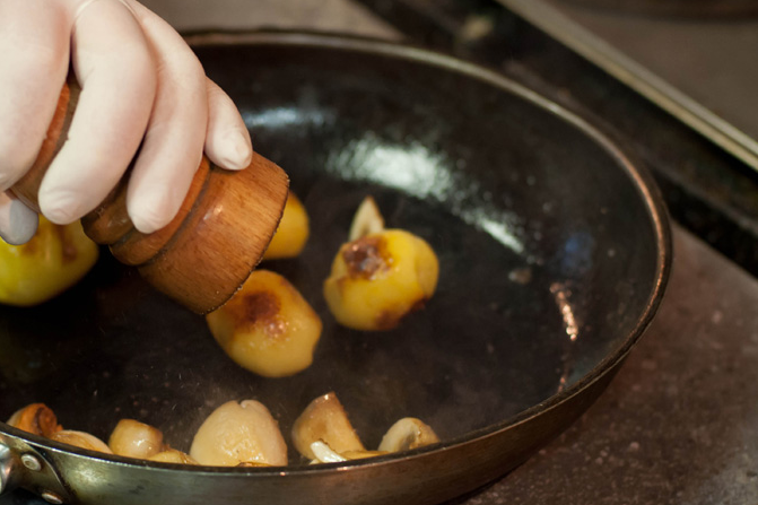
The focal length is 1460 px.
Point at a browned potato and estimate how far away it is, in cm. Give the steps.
Pixel: (379, 273)
Endpoints: (359, 329), (394, 229)
Size in pixels = √((394 − 359)² + (329 − 229)²) = 106 px
Real size ≈ 3.9 cm
Distance = focal length × real size / size in pixels = 1460 × 3.9 / 106 = 53.7 cm
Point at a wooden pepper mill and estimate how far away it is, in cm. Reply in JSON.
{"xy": [163, 253], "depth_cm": 46.5}
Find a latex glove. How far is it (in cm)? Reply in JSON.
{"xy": [105, 66], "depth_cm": 44.5}
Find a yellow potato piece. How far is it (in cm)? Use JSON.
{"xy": [31, 263], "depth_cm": 53.3}
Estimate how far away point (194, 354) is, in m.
0.520
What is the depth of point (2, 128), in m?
0.430
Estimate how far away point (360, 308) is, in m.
0.532
